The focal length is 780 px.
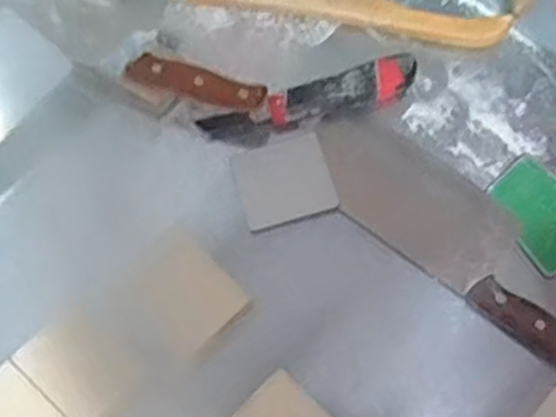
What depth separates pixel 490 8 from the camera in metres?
0.775

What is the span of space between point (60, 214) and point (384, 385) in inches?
12.89

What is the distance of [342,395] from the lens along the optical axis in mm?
665

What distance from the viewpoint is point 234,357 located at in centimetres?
66.5

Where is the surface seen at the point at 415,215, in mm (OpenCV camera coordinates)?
(125, 6, 699)

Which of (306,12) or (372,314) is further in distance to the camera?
(306,12)

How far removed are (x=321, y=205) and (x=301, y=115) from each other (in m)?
0.087

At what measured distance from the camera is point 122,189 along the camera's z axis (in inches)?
27.86

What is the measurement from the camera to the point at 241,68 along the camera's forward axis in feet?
2.497

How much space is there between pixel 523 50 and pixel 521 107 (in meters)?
0.063

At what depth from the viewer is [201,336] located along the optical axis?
2.177ft

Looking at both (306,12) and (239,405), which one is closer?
(239,405)

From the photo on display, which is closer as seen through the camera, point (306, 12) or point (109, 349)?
point (109, 349)

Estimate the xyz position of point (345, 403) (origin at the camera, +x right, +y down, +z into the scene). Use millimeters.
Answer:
(58, 168, 664)

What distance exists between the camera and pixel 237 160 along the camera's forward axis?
2.375 feet

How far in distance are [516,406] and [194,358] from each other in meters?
0.283

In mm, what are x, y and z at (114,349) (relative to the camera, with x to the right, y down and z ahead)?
(-136, 118, 655)

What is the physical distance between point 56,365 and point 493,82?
47.8 centimetres

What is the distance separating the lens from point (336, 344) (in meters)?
0.675

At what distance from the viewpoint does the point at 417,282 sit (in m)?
0.687

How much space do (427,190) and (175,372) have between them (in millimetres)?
275
